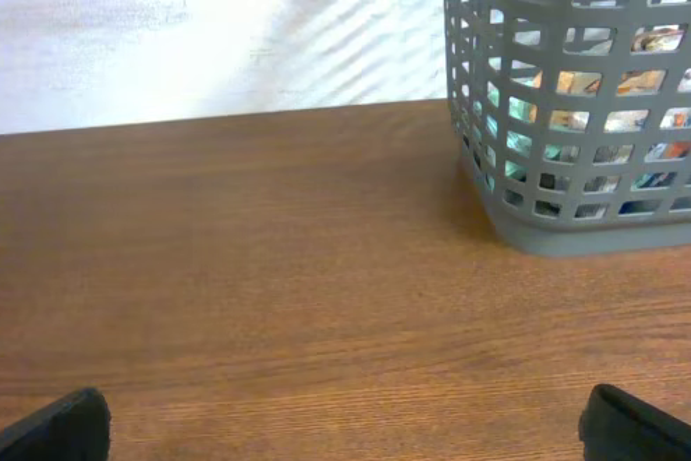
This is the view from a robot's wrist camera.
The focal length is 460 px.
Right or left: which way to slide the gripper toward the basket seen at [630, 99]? Right.
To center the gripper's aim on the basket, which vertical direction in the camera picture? Up.
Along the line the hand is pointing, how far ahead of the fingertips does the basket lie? 18.8cm.
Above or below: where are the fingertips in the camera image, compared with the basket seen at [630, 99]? Below.
